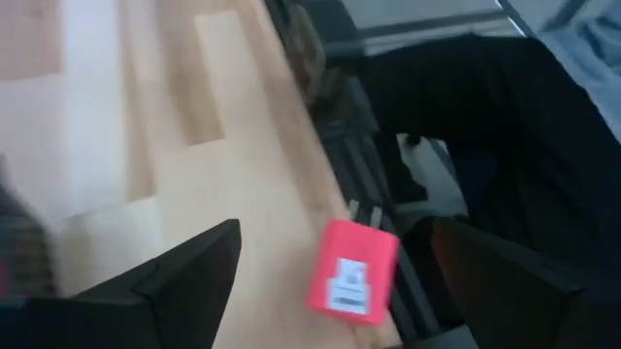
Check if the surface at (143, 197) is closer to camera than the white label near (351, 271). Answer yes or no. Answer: No
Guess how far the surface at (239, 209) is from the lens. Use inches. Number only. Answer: 7.1
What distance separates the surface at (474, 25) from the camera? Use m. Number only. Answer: 1.648
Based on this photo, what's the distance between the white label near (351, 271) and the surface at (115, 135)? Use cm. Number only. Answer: 16.2
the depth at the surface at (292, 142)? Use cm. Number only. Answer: 20.5
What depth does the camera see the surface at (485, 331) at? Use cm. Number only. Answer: 8.0
